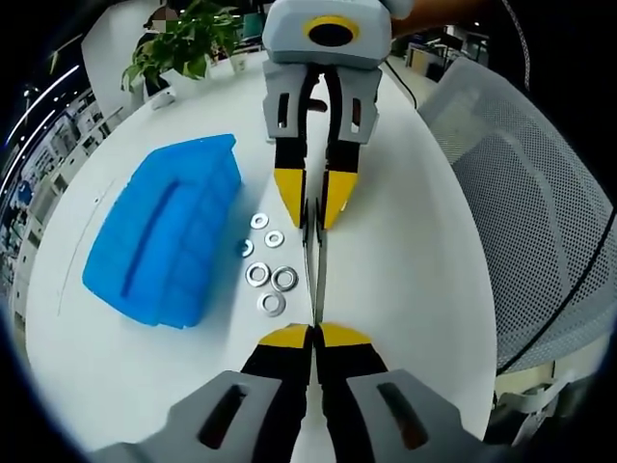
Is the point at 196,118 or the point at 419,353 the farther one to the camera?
the point at 196,118

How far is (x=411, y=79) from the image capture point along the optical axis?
2875 millimetres

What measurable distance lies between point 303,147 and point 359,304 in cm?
11.5

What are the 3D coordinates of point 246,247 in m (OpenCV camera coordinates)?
(-0.053, 0.012, 0.158)

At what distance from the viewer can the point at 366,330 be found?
0.12 m

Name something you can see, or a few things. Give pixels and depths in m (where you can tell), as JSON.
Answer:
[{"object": "mesh office chair", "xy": [521, 222]}, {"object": "blue container", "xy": [165, 246], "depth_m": 0.159}]

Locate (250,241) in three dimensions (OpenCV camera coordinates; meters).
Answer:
(-0.051, 0.007, 0.160)

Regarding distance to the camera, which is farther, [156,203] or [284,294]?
[156,203]

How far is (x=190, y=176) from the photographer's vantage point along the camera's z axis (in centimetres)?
19.6

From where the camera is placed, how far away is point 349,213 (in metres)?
0.17

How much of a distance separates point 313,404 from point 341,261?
104mm

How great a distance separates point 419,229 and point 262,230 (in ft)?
0.45

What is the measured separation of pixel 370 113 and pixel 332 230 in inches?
3.76

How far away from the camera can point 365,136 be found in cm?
12.8

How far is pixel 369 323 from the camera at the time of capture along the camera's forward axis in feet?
0.40

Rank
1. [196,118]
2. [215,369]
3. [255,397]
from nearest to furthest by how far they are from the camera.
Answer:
[255,397] < [215,369] < [196,118]

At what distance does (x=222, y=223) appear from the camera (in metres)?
0.16

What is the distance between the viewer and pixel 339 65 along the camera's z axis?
105mm
